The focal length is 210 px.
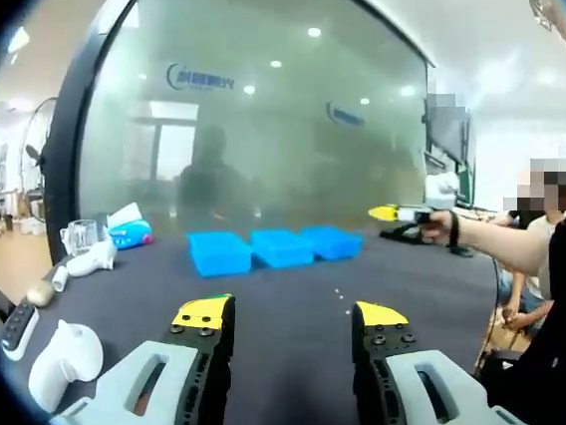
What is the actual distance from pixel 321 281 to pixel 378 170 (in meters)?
0.816

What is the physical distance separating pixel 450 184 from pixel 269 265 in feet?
1.418

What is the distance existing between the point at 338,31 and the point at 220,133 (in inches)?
33.01

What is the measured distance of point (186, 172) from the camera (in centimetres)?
60.8

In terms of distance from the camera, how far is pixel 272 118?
0.709 meters

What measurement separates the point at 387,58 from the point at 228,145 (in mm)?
1164

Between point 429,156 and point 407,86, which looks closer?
point 429,156

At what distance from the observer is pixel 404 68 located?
105.0 centimetres

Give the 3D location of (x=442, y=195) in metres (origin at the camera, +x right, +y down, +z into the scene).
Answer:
(0.311, -0.034, 0.327)

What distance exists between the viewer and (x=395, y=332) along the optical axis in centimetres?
6.8

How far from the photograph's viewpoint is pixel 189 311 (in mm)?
81

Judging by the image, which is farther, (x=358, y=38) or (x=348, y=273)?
(x=358, y=38)

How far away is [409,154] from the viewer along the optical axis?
1143 millimetres

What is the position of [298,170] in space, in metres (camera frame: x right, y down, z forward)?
(0.058, -0.161, 0.791)

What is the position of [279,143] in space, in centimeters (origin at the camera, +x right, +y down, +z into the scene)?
(-1.5, -25.0, 73.8)

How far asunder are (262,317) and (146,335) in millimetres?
165

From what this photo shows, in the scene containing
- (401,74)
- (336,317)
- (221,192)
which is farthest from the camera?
(401,74)

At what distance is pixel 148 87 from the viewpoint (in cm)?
48.9

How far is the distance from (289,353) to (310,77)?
0.911m

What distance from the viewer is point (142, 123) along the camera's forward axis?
1.671 feet

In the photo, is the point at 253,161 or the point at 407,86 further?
the point at 407,86

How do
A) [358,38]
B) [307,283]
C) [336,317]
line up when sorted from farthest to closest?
[358,38], [307,283], [336,317]

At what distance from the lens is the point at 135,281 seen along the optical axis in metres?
0.310
